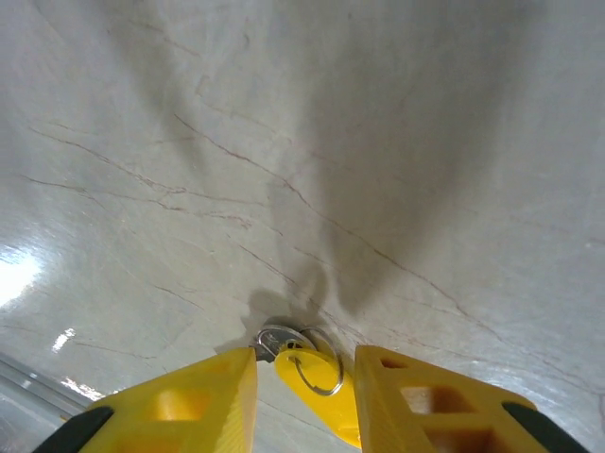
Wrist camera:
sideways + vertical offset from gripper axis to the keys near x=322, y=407 Shift 0.6 cm right and 2.6 cm down.
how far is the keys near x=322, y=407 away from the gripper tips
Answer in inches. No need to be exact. Close to 1 inch.
